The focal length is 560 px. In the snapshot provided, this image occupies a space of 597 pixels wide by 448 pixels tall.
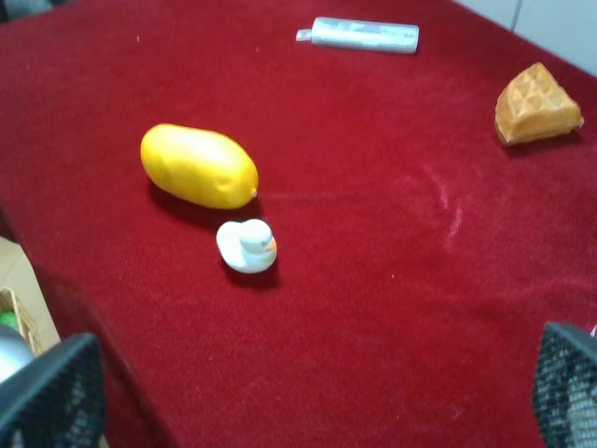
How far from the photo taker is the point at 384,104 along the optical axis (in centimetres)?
61.2

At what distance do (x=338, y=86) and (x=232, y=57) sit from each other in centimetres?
13.7

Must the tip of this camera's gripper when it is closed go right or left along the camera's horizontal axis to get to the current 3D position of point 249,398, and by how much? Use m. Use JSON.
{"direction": "left", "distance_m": 0.038}

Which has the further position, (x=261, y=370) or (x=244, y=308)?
(x=244, y=308)

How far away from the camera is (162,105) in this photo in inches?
24.22

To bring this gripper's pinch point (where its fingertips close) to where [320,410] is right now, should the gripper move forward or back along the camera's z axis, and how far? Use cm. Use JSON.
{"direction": "forward", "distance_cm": 26.9}

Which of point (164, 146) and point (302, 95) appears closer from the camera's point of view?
point (164, 146)

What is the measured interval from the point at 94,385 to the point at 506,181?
1.574 ft

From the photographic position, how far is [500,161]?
550mm

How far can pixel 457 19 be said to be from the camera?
730 mm

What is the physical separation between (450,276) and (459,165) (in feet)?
0.44

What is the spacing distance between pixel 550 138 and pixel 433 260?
20.9cm

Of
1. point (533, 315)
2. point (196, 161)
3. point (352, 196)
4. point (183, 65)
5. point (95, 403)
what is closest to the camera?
point (95, 403)

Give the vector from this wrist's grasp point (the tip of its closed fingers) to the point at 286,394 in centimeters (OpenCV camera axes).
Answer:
(-1.2, 8.7, 27.7)

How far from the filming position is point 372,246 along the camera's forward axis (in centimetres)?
48.1

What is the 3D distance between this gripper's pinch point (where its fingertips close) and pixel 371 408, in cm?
28.9

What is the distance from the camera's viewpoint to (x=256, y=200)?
1.707 feet

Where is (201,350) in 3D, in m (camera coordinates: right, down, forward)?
(-0.071, 0.092, 0.420)

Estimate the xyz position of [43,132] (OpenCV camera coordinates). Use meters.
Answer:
(-0.263, -0.098, 0.588)

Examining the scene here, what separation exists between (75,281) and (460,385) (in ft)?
1.02

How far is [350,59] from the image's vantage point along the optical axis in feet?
2.20

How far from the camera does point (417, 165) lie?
547 millimetres

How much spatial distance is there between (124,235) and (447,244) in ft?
0.92

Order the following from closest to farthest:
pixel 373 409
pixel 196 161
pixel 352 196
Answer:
pixel 373 409
pixel 196 161
pixel 352 196

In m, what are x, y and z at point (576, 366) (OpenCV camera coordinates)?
(0.054, 0.027, 0.110)

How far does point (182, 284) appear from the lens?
45.9 centimetres
